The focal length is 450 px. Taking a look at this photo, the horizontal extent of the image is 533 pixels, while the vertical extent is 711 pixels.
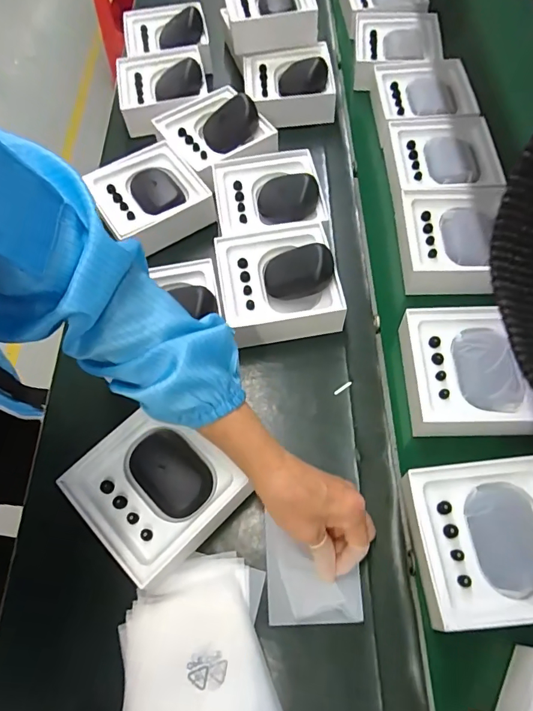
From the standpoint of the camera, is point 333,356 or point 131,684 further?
point 333,356

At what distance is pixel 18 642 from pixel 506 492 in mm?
539

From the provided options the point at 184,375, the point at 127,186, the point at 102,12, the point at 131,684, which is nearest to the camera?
the point at 184,375

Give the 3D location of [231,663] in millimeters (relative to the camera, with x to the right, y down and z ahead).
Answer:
(-30, 269, 376)

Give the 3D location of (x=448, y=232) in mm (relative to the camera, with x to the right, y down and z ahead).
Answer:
(232, -154, 575)

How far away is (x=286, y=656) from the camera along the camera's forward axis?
0.382 metres

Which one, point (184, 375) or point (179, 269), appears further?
point (179, 269)

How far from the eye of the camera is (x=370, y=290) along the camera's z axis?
578mm

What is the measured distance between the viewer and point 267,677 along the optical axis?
14.68 inches

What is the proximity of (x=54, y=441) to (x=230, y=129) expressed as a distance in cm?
50.3

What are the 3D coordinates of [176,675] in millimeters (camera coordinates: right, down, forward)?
(-78, 278, 374)

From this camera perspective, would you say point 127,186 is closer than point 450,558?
No

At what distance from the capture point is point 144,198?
2.040 ft

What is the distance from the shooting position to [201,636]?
1.265 ft

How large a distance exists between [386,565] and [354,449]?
0.116 metres

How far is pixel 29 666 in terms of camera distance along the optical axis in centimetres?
47.1

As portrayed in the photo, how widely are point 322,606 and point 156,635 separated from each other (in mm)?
152

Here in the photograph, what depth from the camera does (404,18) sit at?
787 millimetres

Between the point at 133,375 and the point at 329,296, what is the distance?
0.256 metres

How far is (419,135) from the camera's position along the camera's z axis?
650 millimetres

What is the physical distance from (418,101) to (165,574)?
0.760m

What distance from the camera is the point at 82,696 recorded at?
1.505 ft

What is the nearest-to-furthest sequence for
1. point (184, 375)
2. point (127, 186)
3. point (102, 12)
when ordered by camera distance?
point (184, 375) < point (127, 186) < point (102, 12)
